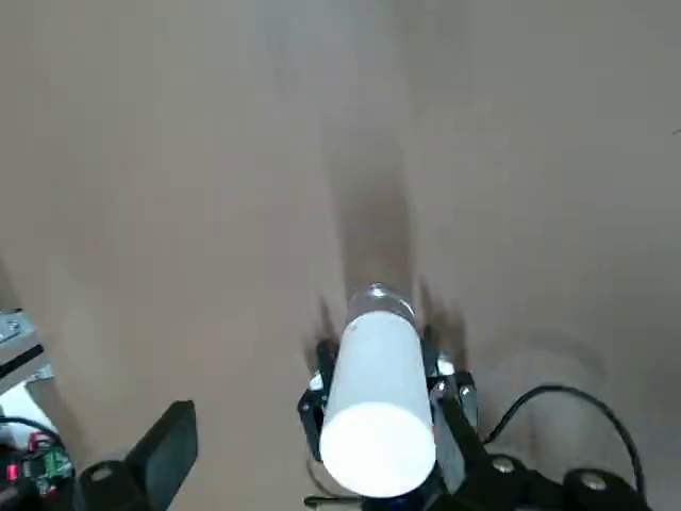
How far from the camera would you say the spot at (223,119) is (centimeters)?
Its depth is about 33.8 cm.
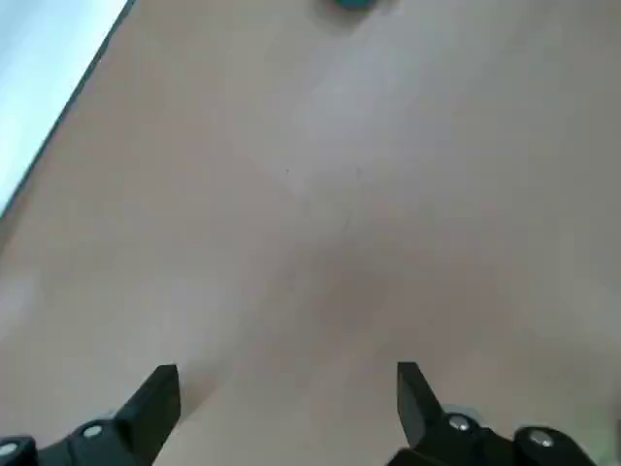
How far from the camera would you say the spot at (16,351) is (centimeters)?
Its depth is about 61.6 cm.
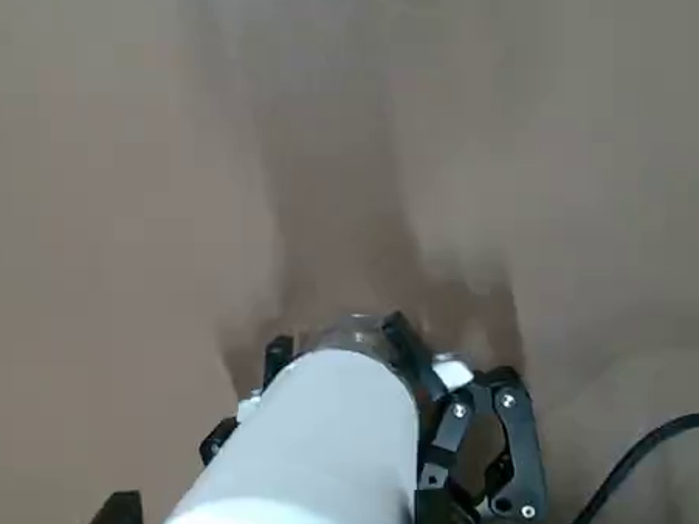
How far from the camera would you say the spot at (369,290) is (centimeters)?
Its depth is about 28.0 cm.
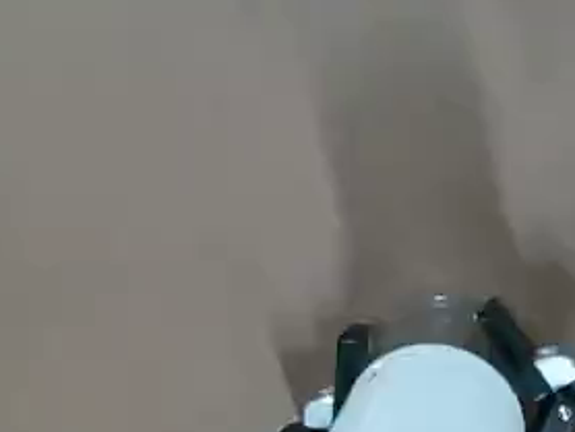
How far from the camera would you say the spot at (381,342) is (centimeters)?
Its depth is about 28.3 cm.
